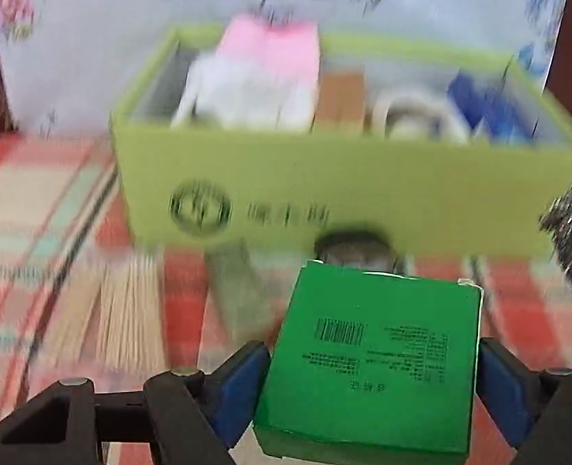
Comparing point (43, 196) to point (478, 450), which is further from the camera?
point (43, 196)

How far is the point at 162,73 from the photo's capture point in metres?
0.339

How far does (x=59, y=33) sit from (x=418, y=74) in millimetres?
302

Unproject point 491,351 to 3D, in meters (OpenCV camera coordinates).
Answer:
(0.055, 0.033, 0.127)

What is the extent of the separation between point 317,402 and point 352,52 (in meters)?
0.317

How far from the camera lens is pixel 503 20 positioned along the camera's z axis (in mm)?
364

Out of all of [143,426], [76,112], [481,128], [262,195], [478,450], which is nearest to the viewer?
[143,426]

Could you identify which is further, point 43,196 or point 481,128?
point 43,196

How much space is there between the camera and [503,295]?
294mm

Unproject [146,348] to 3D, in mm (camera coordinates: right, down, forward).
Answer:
(-72, 58, 248)

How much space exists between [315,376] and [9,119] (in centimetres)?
42.4

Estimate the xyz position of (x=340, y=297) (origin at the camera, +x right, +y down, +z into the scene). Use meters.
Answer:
(0.016, 0.020, 0.153)

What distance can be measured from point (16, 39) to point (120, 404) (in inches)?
15.66

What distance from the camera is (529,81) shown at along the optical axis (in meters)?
0.343

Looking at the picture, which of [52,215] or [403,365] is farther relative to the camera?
[52,215]

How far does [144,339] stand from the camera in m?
0.252

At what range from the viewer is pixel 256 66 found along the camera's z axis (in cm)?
33.4

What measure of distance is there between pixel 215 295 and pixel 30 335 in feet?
0.363

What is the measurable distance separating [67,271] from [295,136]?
0.531ft

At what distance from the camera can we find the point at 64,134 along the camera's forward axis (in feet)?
1.426

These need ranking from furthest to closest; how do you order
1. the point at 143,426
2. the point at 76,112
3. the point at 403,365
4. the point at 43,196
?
1. the point at 76,112
2. the point at 43,196
3. the point at 403,365
4. the point at 143,426

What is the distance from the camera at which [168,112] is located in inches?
13.79

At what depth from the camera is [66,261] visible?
11.85 inches
